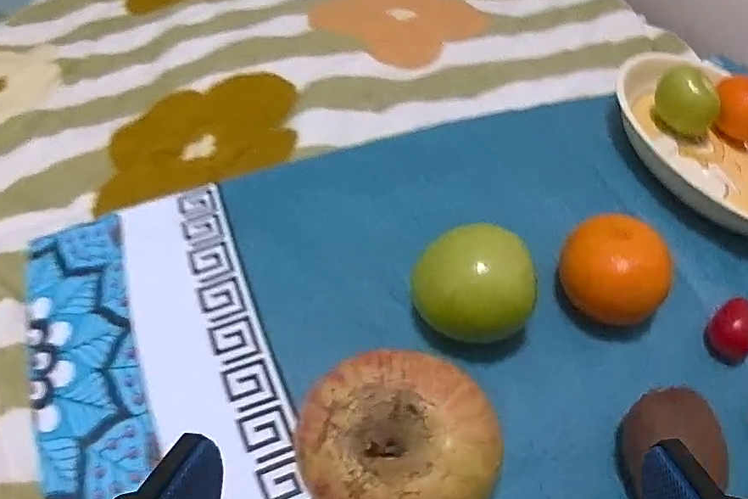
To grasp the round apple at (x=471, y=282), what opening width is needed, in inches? 2.1 inches.
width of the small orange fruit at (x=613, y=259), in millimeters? 55 millimeters.
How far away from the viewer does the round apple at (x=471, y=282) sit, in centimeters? 21.4 centimeters.
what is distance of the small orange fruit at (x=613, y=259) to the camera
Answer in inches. 9.2 inches.
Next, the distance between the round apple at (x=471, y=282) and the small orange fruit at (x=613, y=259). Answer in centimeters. 7.1 centimeters.
